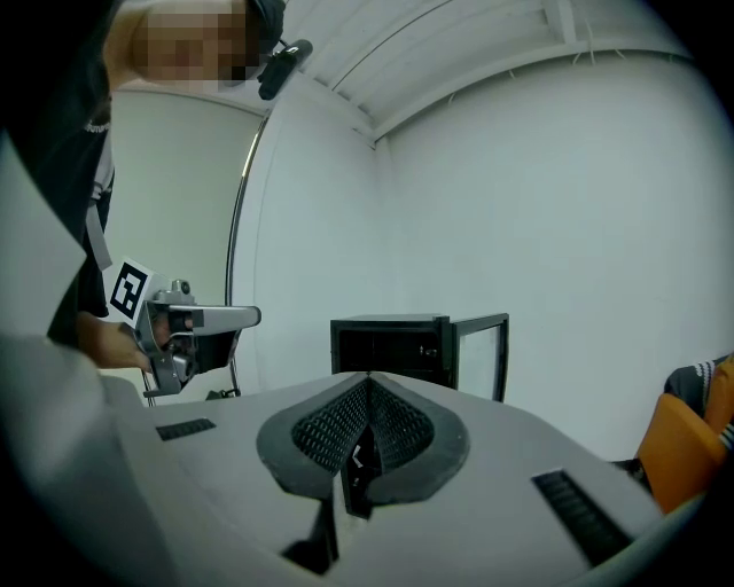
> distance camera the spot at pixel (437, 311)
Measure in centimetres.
110.4 centimetres or so.
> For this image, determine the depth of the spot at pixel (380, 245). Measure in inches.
Estimated at 55.6 inches.
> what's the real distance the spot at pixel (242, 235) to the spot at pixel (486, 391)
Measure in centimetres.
126.9 centimetres or so.
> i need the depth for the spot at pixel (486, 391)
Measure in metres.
Its depth is about 0.558 metres.
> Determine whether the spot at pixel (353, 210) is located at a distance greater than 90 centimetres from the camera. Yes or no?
Yes
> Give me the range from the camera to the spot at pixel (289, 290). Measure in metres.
About 0.861 metres from the camera.
